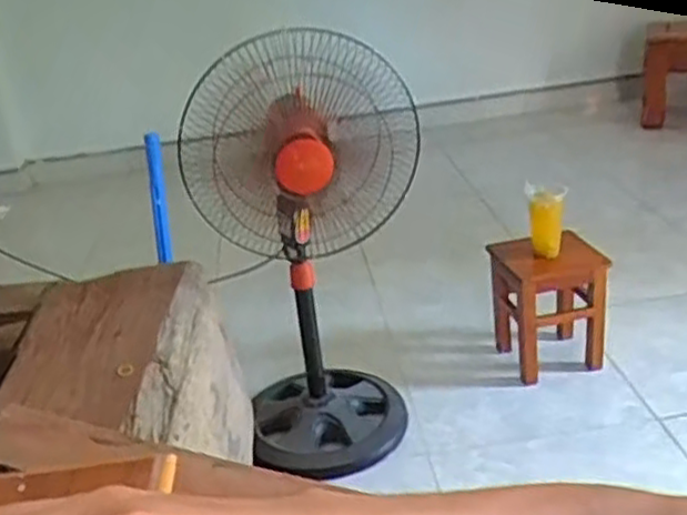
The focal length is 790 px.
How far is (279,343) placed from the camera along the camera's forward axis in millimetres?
1789

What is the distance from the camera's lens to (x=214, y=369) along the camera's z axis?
1424mm

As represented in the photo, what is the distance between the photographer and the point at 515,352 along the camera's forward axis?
1.859m

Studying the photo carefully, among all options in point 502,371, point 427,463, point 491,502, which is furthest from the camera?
point 502,371

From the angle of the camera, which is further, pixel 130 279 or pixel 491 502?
pixel 130 279

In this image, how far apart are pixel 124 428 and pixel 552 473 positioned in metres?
0.852

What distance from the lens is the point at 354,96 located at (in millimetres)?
1309

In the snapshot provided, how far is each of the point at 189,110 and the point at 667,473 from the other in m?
1.101

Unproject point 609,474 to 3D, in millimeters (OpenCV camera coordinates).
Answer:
(511, 417, 1544)

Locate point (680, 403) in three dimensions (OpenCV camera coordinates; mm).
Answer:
(674, 292, 1614)

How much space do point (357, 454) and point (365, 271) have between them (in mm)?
734

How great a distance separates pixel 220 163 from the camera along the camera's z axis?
1.363 meters

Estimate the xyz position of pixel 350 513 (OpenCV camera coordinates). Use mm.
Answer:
(3, 107, 331)

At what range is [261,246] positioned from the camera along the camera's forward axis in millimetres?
1470

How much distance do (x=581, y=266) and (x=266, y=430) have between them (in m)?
0.746

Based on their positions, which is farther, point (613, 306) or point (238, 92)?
point (613, 306)

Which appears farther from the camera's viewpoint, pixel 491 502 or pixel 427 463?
pixel 427 463

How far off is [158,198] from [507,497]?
5.423ft

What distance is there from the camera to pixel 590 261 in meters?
1.651

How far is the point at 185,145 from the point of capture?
1.350 meters

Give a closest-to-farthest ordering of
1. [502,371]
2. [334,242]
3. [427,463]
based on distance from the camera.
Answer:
[334,242] < [427,463] < [502,371]

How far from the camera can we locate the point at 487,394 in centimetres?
179.8

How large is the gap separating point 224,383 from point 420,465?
1.505ft
